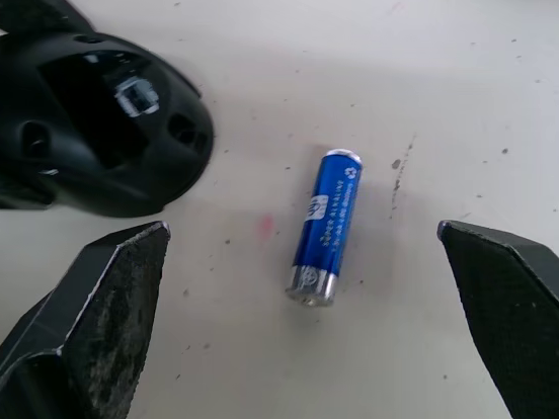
The range from the camera to the spot at (82, 33) is 130 millimetres.
The distance from the camera to the spot at (84, 191) is 117 millimetres.
The distance from the camera to the spot at (166, 104) comes out to 126 millimetres.
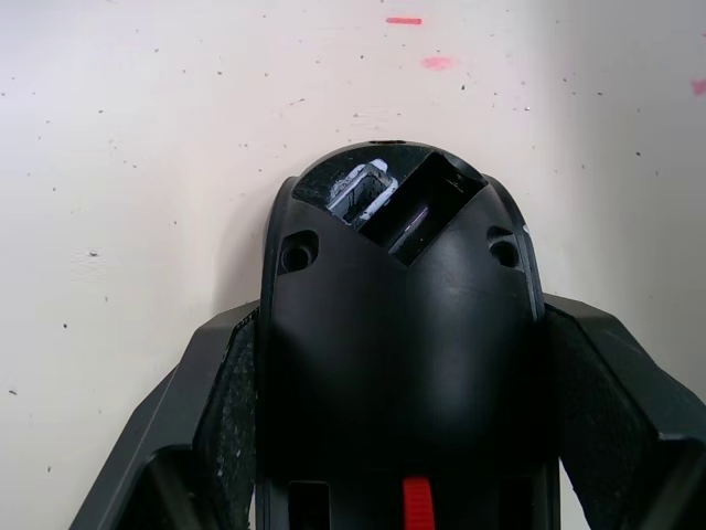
The range from the camera to the spot at (459, 411) is 76 millimetres.
The distance from the camera to the spot at (129, 352) is 101 millimetres.
The distance from the camera to the spot at (616, 345) comes out to 67 millimetres.
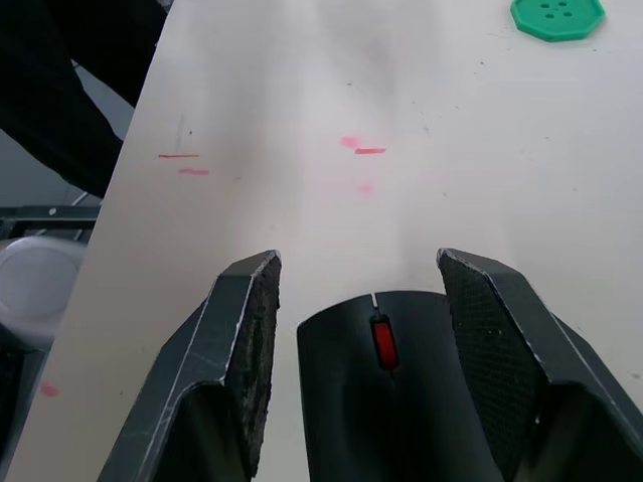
The range from the camera to the spot at (153, 139) is 204 millimetres.
The distance from the camera to the spot at (540, 24) is 201 millimetres.
The distance from the camera to the spot at (297, 196) comes out to 176 millimetres.
